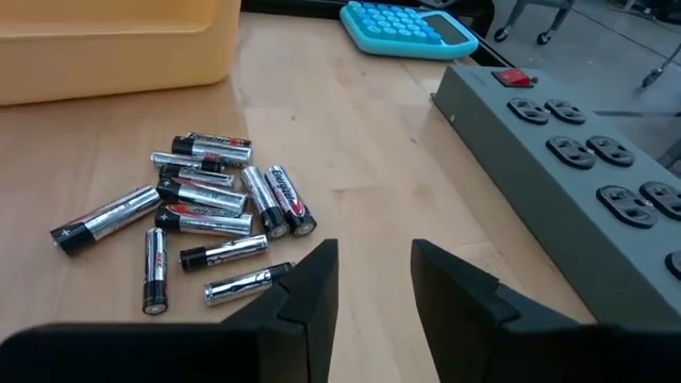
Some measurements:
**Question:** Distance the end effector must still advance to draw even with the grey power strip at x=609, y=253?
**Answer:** about 6.6 cm

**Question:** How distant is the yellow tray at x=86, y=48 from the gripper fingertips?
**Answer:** about 22.8 cm

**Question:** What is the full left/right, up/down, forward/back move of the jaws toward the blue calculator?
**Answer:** right by 4.6 cm / up by 9.0 cm / forward by 32.3 cm

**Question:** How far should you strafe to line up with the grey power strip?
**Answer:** right by 13.4 cm

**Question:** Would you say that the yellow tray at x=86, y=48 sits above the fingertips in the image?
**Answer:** yes

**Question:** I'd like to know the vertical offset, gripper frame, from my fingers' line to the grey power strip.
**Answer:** down by 4.0 cm

